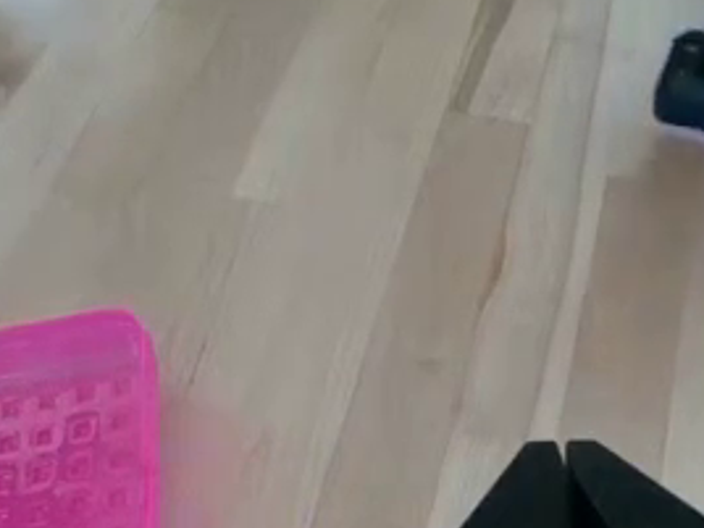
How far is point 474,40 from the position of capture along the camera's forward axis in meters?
0.504

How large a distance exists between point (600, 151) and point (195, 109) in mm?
223

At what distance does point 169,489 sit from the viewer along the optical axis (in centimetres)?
37.6

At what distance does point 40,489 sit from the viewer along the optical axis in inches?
14.71

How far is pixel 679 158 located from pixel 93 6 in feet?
1.171

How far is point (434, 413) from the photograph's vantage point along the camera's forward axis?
0.377m

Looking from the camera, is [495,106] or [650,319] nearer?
[650,319]

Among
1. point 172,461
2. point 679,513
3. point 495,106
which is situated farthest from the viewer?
point 495,106

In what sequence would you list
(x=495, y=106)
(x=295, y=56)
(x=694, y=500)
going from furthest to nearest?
(x=295, y=56) > (x=495, y=106) > (x=694, y=500)

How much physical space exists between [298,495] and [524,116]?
23.8 cm

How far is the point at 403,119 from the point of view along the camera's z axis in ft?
1.562

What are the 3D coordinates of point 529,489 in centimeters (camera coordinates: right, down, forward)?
(1.9, 2.4, 8.7)

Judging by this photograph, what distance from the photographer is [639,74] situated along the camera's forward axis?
1.558 feet

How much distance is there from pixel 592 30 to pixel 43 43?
32.0 cm

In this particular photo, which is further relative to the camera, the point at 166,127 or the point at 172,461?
the point at 166,127

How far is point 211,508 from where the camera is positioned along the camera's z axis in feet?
1.205

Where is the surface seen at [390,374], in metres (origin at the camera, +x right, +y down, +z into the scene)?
(0.018, 0.051, 0.391)

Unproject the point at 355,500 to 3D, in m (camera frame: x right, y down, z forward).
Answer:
(0.002, 0.101, 0.360)

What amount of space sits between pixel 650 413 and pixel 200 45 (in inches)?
13.07

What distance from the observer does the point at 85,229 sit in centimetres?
46.0

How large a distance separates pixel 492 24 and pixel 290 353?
0.780 ft

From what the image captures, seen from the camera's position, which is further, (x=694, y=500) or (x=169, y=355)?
(x=169, y=355)

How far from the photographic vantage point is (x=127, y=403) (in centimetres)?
38.7
